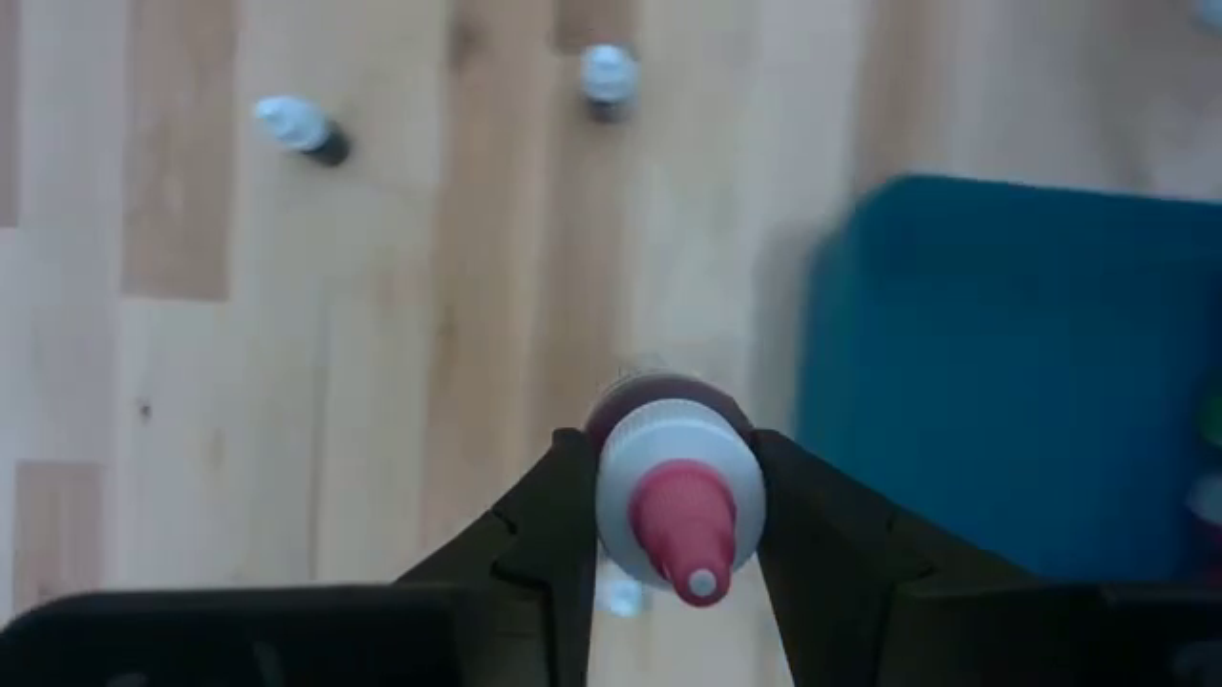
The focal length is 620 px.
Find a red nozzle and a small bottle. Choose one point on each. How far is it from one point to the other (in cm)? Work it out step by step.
Red nozzle: pixel (680, 512), depth ≈ 8.1 cm
Small bottle: pixel (298, 124), depth ≈ 22.3 cm
Gap across the image ≈ 16.0 cm
Depth gap = 22.3 − 8.1 = 14.2 cm
Straight-line distance = √(gap across the image² + depth gap²) = √(16.0² + 14.2²) = 21.4 cm
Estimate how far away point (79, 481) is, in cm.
26.7
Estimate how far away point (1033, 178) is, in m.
0.265
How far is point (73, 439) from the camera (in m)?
0.266
